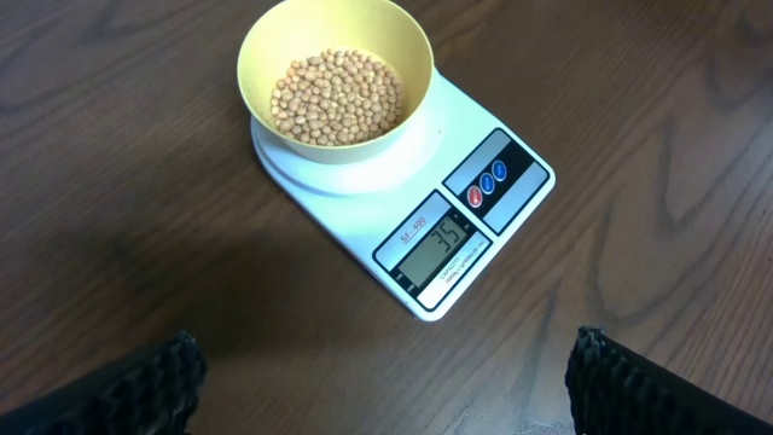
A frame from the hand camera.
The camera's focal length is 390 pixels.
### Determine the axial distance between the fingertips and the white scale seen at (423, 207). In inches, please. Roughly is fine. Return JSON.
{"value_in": 7}

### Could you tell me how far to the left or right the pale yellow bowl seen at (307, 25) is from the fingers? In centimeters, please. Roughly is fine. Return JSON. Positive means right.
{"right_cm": -6}

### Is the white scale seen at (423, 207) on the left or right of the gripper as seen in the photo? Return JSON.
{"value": "right"}

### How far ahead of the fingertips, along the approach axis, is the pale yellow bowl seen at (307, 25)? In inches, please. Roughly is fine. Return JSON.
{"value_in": 9}

